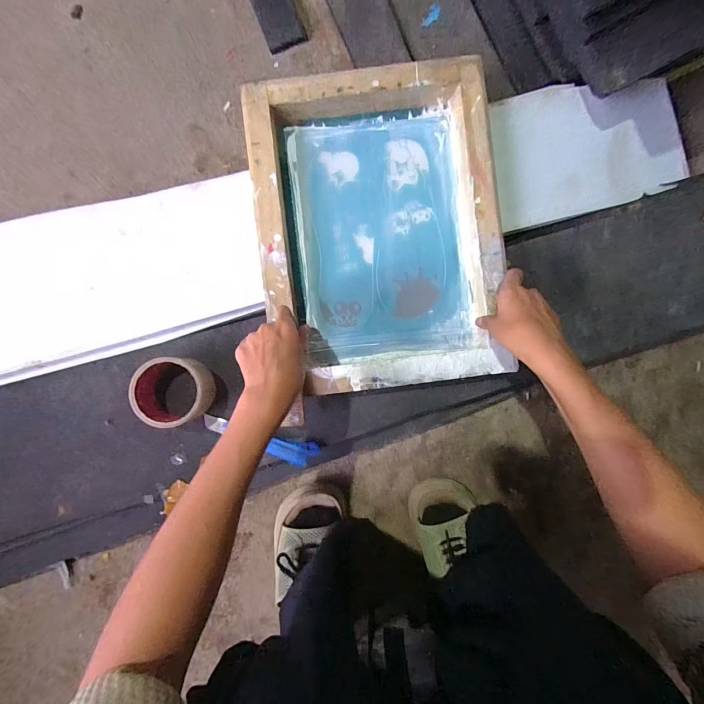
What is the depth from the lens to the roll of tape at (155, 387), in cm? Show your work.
Edge pixels: (127, 393), (216, 393)
Real span across the view ≈ 11.6 cm
Span in pixels = 216 - 127 = 89 px
Focal length ≈ 320 px
Depth = focal length × real span / span in pixels = 320 × 11.6 / 89 = 41.7 cm
